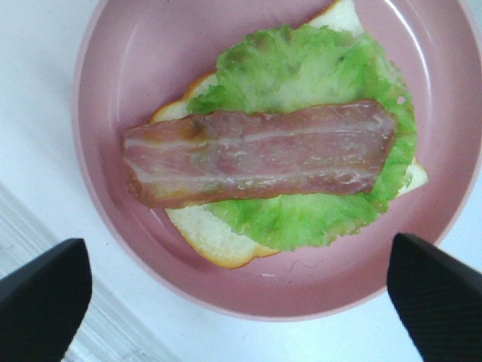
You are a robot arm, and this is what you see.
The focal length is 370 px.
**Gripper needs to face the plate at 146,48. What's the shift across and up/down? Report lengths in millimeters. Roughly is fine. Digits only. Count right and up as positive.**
[-46, 60]

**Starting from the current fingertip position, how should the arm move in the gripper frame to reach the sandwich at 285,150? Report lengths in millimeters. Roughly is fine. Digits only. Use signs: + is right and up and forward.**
[23, 17, 64]

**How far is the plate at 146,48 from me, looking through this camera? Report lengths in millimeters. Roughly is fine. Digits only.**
193

